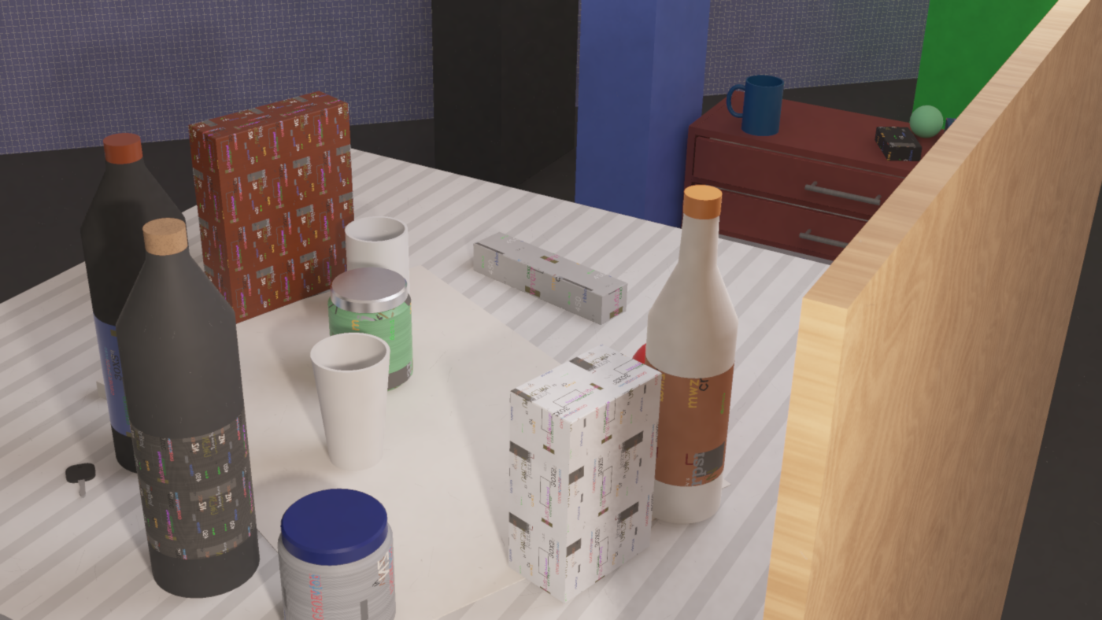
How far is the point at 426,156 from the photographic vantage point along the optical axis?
4125 millimetres

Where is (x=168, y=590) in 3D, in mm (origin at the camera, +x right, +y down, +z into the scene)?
(-311, 228, 1105)

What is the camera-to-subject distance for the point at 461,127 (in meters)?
3.828

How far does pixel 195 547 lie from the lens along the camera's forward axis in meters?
1.076

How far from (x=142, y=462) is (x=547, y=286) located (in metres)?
0.607

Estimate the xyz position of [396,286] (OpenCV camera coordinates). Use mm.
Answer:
(-154, -24, 1355)

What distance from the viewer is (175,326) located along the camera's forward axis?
99.1 centimetres

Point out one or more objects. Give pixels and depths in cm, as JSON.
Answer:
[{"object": "jar", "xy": [337, 558], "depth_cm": 100.4}, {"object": "bottle", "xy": [187, 421], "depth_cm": 102.2}]

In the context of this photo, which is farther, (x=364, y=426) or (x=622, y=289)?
(x=622, y=289)

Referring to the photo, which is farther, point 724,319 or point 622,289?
point 622,289

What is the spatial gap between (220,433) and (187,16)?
3.254 metres

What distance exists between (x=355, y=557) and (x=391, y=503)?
20.7cm

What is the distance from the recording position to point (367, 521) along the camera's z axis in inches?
40.66

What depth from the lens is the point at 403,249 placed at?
147.4cm

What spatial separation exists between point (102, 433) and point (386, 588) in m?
0.412

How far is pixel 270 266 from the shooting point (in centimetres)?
150.2

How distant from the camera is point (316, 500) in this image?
3.459 ft

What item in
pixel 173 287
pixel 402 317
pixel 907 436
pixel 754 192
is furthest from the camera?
pixel 754 192
